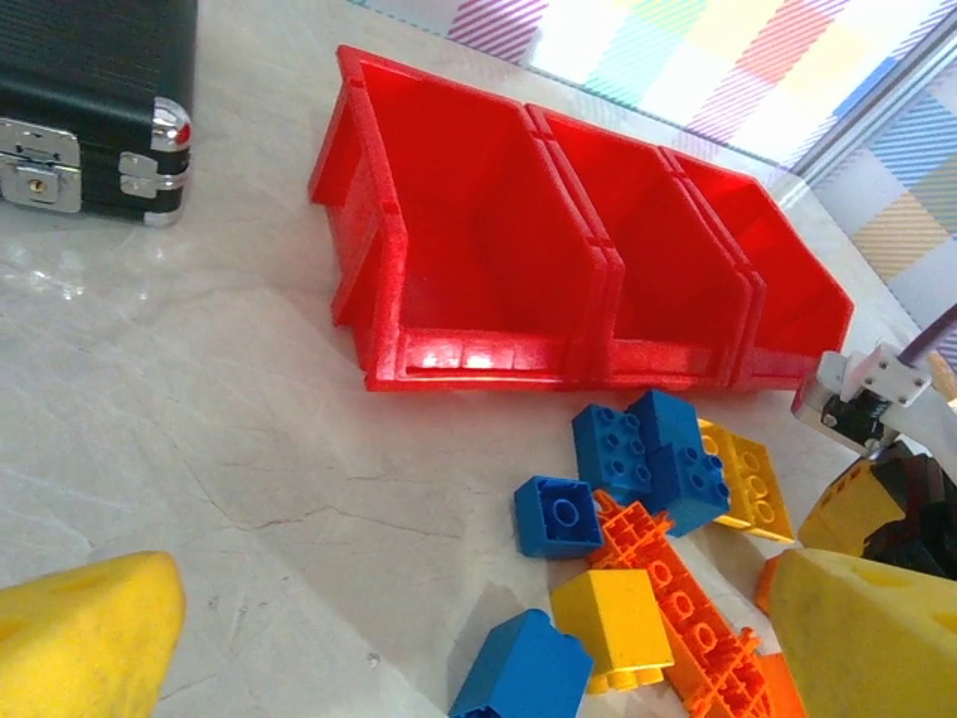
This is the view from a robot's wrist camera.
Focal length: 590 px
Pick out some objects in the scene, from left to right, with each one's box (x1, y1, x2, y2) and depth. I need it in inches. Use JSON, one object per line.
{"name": "black case", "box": [0, 0, 197, 226], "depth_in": 8.9}
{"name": "red plastic bin", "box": [310, 46, 609, 390], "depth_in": 14.7}
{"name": "blue toy block", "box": [449, 609, 594, 718], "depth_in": 8.1}
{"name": "blue toy block", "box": [514, 476, 604, 558], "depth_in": 10.4}
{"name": "red plastic bin", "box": [528, 106, 766, 389], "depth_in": 15.6}
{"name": "yellow toy block", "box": [550, 570, 674, 694], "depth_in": 9.3}
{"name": "blue toy block", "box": [573, 404, 652, 506], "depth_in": 12.1}
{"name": "orange toy block", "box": [588, 491, 773, 718], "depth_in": 10.0}
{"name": "blue toy block", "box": [627, 390, 730, 537], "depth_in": 11.3}
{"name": "red plastic bin", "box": [668, 151, 854, 389], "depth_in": 17.6}
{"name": "yellow toy block", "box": [698, 419, 794, 543], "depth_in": 13.3}

